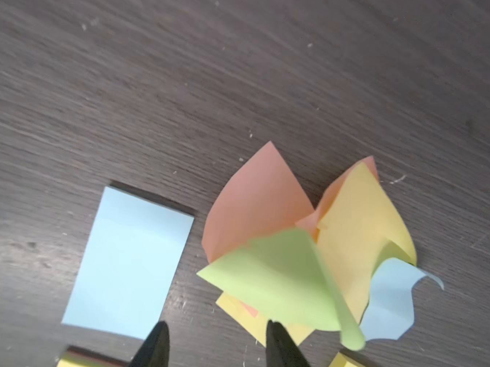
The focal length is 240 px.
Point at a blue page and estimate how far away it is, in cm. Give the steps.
Position in the image: (139, 232)
Endpoints: (106, 331), (150, 201)
Apparent size = sqrt((150 - 106)^2 + (331 - 201)^2) = 137 px
Physical size: about 7.7 cm
Depth = focal length * physical size / apparent size = 240 * 7.7 / 137 = 13.5 cm
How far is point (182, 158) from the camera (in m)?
0.140
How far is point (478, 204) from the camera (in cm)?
17.9
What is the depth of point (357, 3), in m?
0.140
